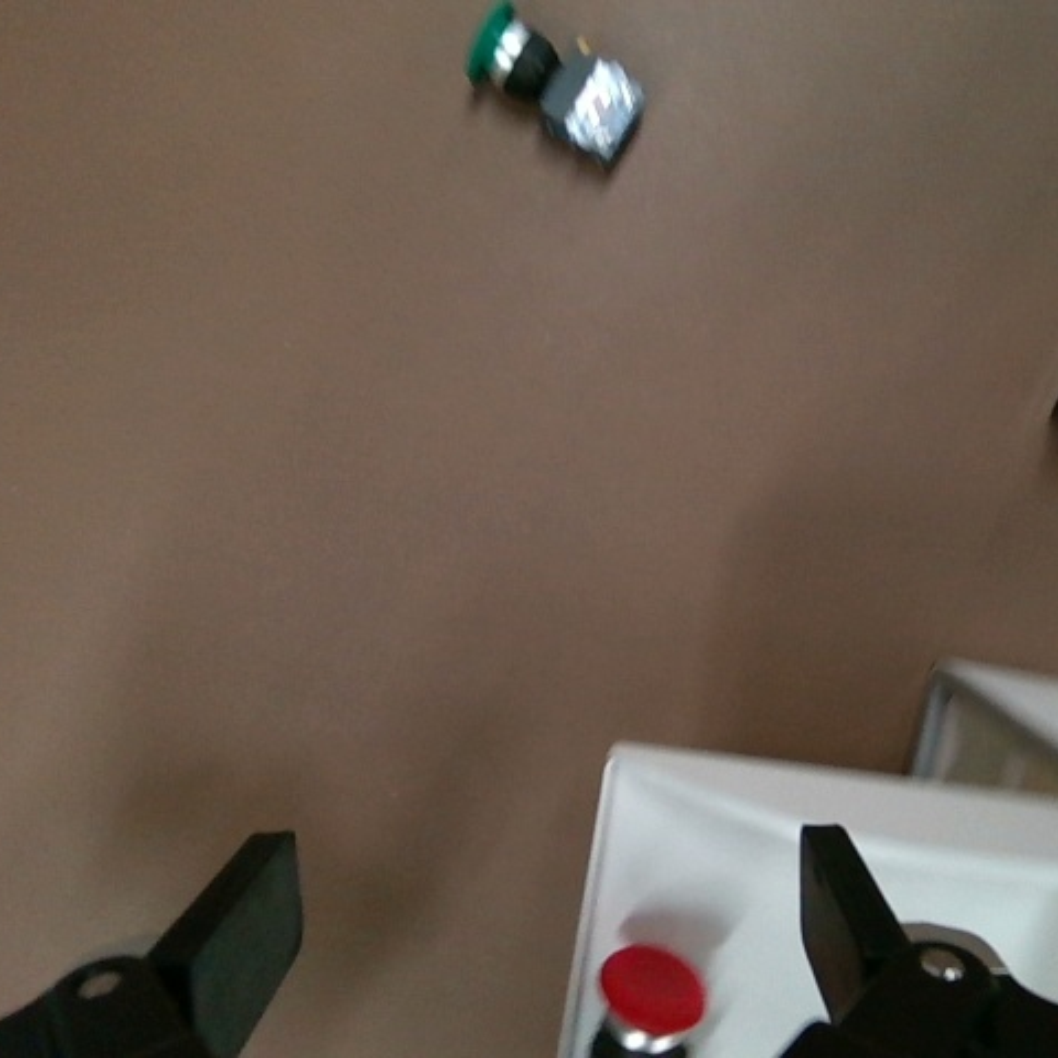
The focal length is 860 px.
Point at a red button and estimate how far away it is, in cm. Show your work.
Location: (653, 992)
Endpoints: (602, 991), (704, 991)
Span in the image = 704 - 602 = 102 px
Physical span ≈ 3.7 cm
Distance from the camera = focal length × physical span / span in the image = 860 × 3.7 / 102 = 31.2 cm
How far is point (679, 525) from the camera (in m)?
0.441
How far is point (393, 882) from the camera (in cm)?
47.1
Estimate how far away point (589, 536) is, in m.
0.442
